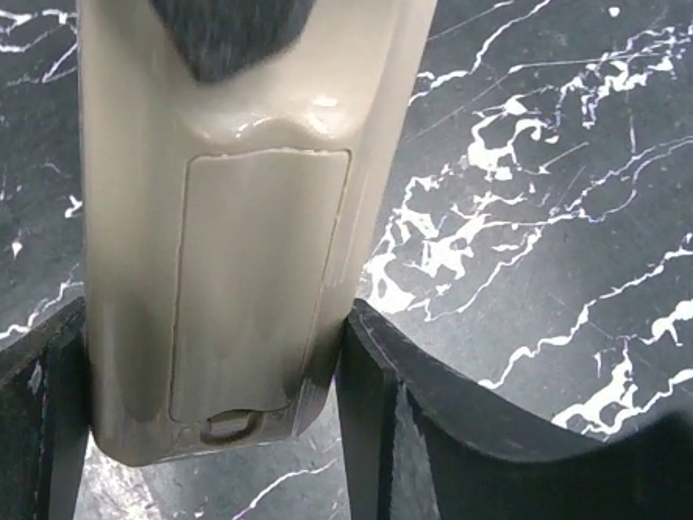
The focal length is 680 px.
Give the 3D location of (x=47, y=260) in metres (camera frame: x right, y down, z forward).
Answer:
(-0.138, 0.000, 0.298)

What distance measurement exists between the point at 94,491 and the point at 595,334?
0.804 ft

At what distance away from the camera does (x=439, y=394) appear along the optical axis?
0.091 metres

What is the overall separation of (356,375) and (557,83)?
0.894 feet

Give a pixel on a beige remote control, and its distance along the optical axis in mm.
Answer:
(245, 241), 97 mm

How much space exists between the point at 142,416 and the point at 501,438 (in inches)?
2.74

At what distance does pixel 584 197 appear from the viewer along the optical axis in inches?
13.65

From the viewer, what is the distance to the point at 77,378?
11.9 centimetres

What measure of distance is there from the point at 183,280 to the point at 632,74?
1.054ft

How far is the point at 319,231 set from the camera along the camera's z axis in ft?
0.332

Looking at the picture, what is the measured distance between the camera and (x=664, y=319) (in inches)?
13.76

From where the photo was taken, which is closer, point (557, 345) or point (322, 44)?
point (322, 44)

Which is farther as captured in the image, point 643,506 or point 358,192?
point 358,192

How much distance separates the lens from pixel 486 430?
77mm

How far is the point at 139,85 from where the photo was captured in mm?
77

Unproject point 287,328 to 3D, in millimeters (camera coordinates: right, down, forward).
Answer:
(-10, 11, 113)

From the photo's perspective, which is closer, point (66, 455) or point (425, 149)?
point (66, 455)

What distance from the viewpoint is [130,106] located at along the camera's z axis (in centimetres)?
7.9
